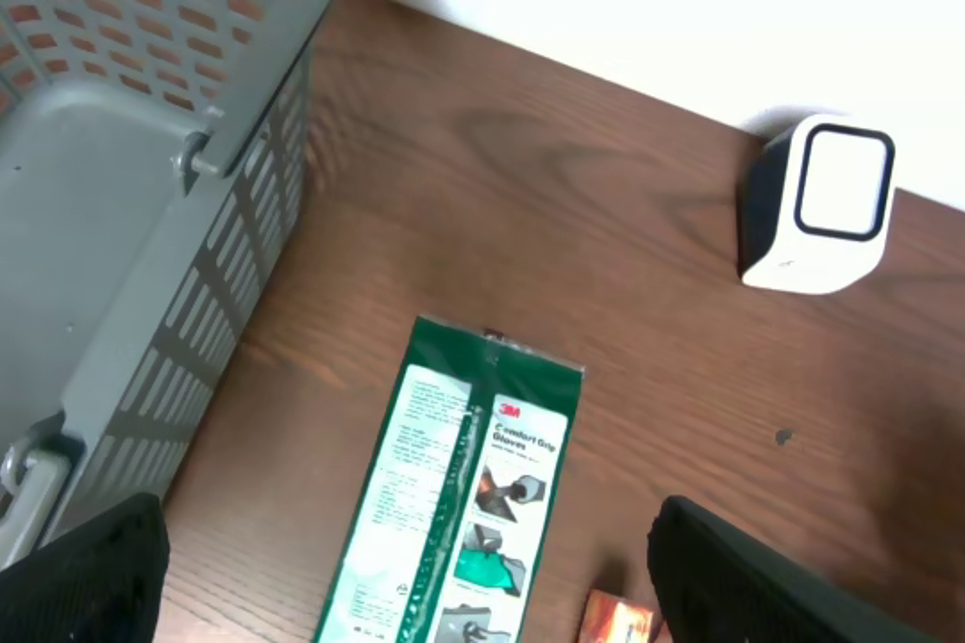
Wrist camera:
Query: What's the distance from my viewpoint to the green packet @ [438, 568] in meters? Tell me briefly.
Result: 0.40 m.
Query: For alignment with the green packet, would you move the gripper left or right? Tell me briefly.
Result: Right, judging by the image.
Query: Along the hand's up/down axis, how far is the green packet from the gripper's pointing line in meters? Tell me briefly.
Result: 0.26 m down in the wrist view.
